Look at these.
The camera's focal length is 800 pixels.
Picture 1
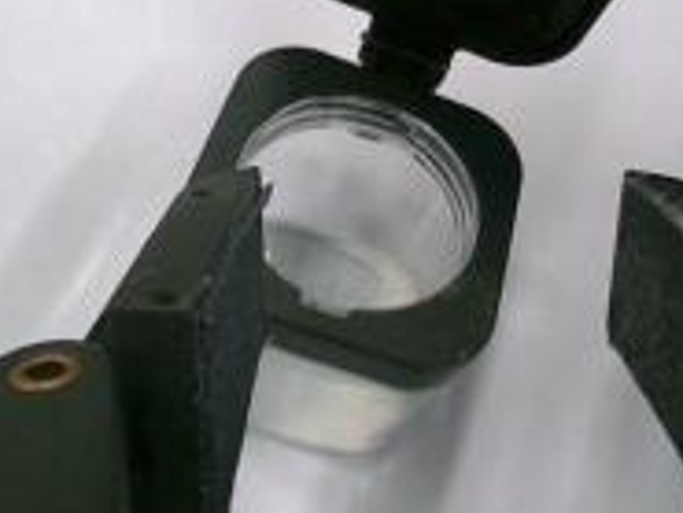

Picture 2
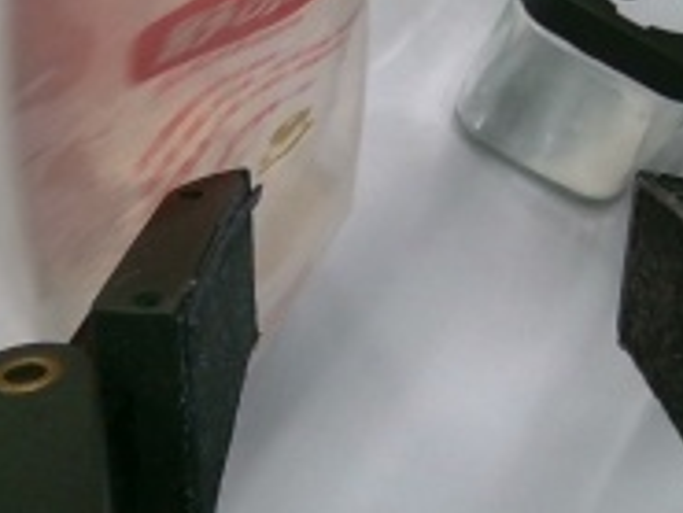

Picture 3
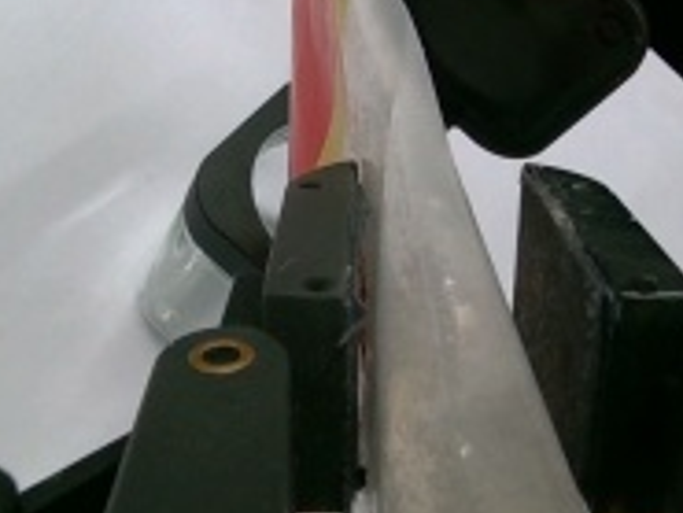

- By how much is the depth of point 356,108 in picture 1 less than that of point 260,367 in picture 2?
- 2.2 inches.
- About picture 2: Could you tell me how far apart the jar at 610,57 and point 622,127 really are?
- 1.2 inches.
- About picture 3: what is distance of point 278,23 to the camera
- 14.4 inches.
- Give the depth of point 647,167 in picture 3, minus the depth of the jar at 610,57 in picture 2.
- 7.2 inches.
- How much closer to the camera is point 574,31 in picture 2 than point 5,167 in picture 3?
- 1.8 inches.
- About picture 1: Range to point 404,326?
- 6.6 inches.
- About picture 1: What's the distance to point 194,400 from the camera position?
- 3.0 inches.
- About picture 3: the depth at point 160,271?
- 10.1 inches.
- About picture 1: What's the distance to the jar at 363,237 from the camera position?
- 10.8 inches.
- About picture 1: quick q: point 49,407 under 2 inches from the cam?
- No.
